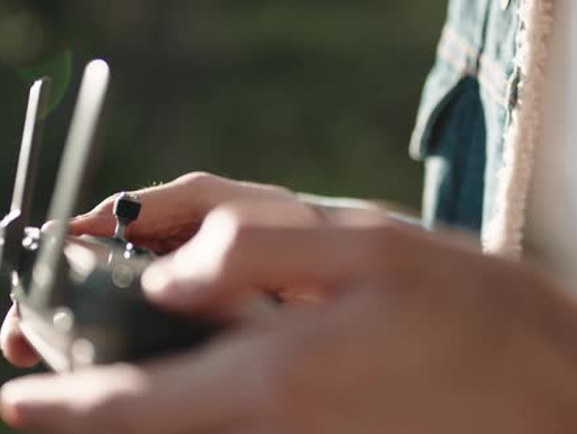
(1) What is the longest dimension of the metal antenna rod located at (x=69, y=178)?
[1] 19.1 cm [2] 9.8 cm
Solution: [2] 9.8 cm
